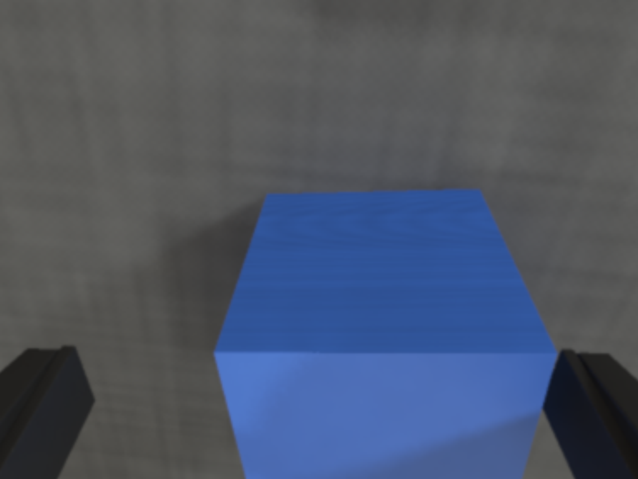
Judging by depth only, is pixel column 394, row 221 nearer to the viewer than the cube @ column 382, row 362? Return a boolean.
Answer: False
camera to pixel column 469, row 136 distance pls
Answer: 10.3 centimetres.
Depth-wise, how much farther is pixel column 338, row 191 than pixel column 270, row 264?
Answer: 2.2 centimetres.
Distance of pixel column 260, row 150 from the lens?
Answer: 10.9 centimetres.
At what distance from the camera does pixel column 282, row 272 appear?
Answer: 8.9 centimetres.
Distance of pixel column 112, row 36 from the lens?
Answer: 9.7 centimetres.
Let me check the distance from pixel column 282, row 272 to the cube @ column 382, row 362.
Answer: 2.6 centimetres.
